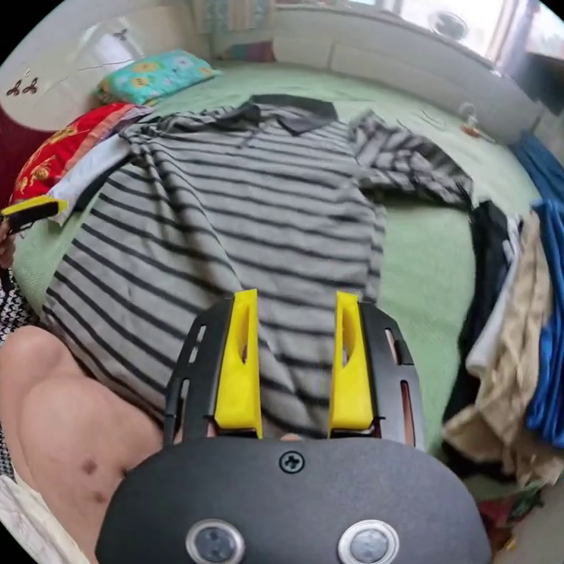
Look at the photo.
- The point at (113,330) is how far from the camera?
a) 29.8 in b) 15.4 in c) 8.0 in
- c) 8.0 in
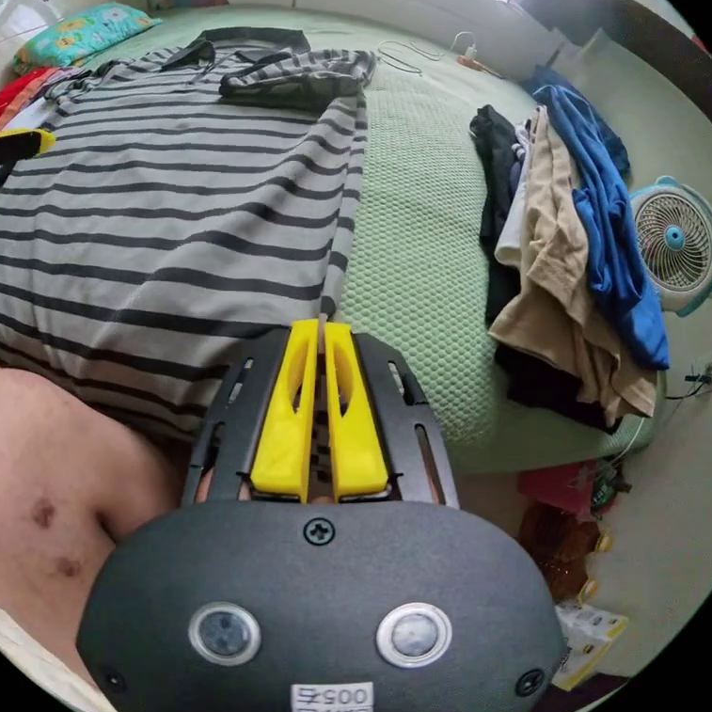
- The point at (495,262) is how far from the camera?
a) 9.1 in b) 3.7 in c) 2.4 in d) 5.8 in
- a) 9.1 in
